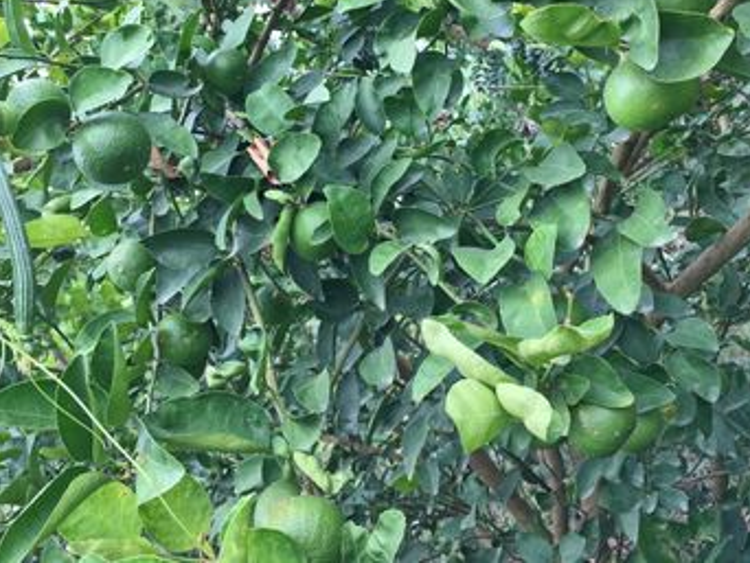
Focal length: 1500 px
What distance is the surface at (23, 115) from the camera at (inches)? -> 34.0
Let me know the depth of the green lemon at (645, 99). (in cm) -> 79.4
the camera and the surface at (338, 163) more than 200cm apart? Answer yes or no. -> no
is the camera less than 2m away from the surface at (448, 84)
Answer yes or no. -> yes
